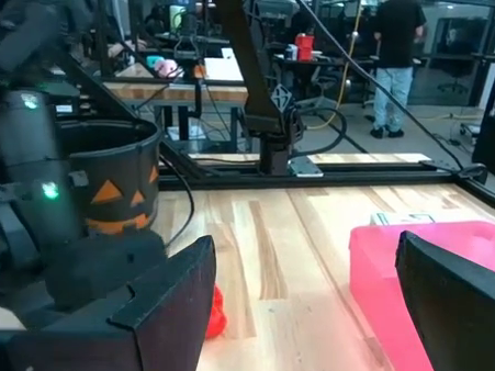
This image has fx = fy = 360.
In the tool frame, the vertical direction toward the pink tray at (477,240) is down.
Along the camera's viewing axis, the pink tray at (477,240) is 422 mm out.
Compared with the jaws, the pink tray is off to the right.
